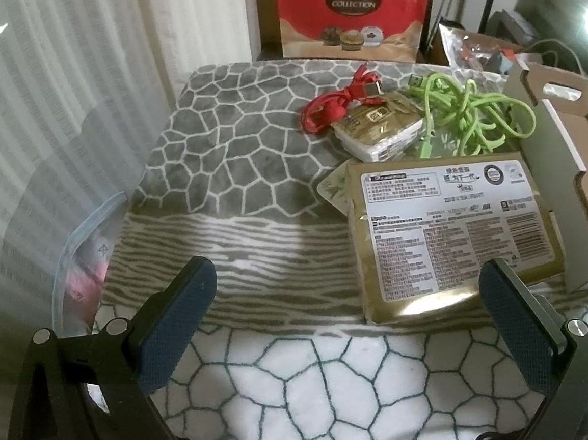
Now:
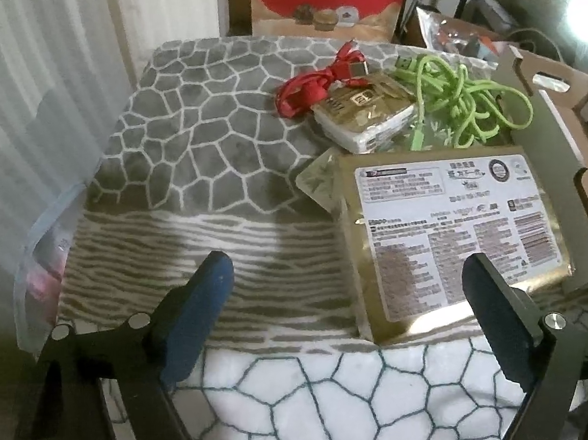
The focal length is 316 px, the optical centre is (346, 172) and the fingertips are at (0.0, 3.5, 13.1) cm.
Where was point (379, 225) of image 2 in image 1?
[380, 221]
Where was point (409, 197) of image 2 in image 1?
[407, 198]
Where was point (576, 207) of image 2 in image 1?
[575, 208]
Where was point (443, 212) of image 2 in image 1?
[437, 211]
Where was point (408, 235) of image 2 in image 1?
[405, 230]
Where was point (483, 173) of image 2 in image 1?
[477, 177]
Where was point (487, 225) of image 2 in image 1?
[479, 223]
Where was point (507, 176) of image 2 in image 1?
[501, 180]
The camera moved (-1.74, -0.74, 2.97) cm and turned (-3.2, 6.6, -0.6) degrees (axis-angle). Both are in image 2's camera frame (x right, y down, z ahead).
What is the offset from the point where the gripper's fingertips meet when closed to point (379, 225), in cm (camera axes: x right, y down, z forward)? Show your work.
In image 1: (380, 221)
Lens distortion: small
Without the rotation = (380, 221) rotated by (3.2, -6.6, 0.6) degrees = (343, 203)
Shift in x = 343 − 379 = -36 px
Pixels from centre = 343 − 346 = -3 px
Depth = (focal length × move right − pixels from centre × move ahead) ÷ shift = (316 × (-1.74) − (-3) × 2.97) ÷ (-36) = (-549.84 − (-8.91)) ÷ (-36) = -540.93 ÷ (-36) = 15.0 cm
Right of the camera = (x − centre x) × depth ÷ focal length = (379 − 346) × 15.0 ÷ 316 = 1.6 cm
Down from the camera = (y − centre y) × depth ÷ focal length = (225 − 172) × 15.0 ÷ 316 = 2.5 cm
Offset = (right, down, depth) − fingertips = (1.6, 2.5, 15.0) − (0.0, 3.5, 13.1) = (1.6, -1.0, 1.9) cm
Between the fingers? no
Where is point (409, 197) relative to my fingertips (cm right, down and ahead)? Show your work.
In image 1: (407, 198)
Lens distortion: small
Without the rotation = (407, 198) rotated by (3.2, -6.6, 0.6) degrees = (370, 180)
Shift in x = 370 − 409 = -39 px
Pixels from centre = 370 − 346 = 24 px
Depth = (focal length × move right − pixels from centre × move ahead) ÷ shift = (316 × (-1.74) − 24 × 2.97) ÷ (-39) = (-549.84 − 71.28) ÷ (-39) = -621.12 ÷ (-39) = 15.9 cm
Right of the camera = (x − centre x) × depth ÷ focal length = (409 − 346) × 15.9 ÷ 316 = 3.2 cm
Down from the camera = (y − centre y) × depth ÷ focal length = (197 − 172) × 15.9 ÷ 316 = 1.3 cm
Offset = (right, down, depth) − fingertips = (3.2, 1.3, 15.9) − (0.0, 3.5, 13.1) = (3.2, -2.2, 2.8) cm
Between the fingers? no
